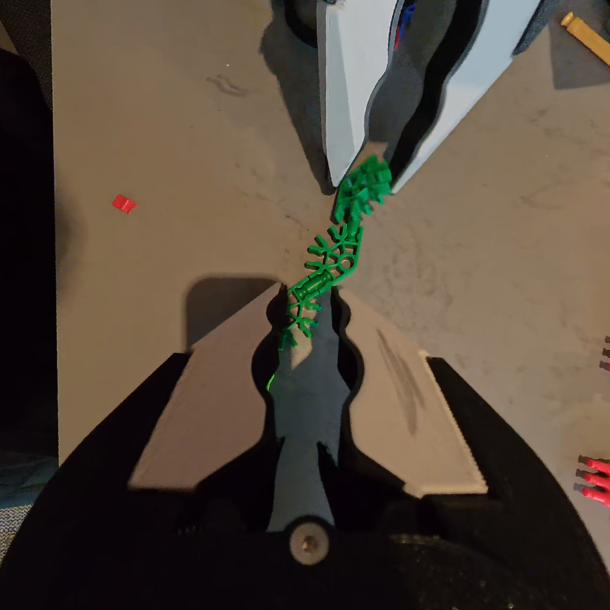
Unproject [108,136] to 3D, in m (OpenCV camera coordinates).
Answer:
(-0.096, -0.082, 0.177)

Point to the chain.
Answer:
(327, 267)

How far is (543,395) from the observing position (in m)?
0.155

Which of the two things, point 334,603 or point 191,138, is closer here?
point 334,603

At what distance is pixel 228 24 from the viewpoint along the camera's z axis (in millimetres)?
192

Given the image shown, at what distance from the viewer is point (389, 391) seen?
82mm

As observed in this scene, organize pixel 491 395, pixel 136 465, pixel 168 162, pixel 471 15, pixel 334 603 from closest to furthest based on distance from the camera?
1. pixel 334 603
2. pixel 136 465
3. pixel 471 15
4. pixel 491 395
5. pixel 168 162

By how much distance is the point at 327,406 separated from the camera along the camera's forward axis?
0.152 m

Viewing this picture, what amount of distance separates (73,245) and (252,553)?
0.548 feet

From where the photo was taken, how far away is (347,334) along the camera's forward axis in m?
0.104

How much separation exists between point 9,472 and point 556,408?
1.203 ft

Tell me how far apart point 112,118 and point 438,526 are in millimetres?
215

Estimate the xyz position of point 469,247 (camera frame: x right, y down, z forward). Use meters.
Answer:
(0.082, -0.027, 0.169)

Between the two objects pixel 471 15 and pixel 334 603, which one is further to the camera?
pixel 471 15

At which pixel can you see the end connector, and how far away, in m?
[363, 188], 0.161 m

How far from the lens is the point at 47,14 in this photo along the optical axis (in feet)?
0.830

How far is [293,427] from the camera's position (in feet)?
0.493

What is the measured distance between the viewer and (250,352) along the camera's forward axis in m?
0.095

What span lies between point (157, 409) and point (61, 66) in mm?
199
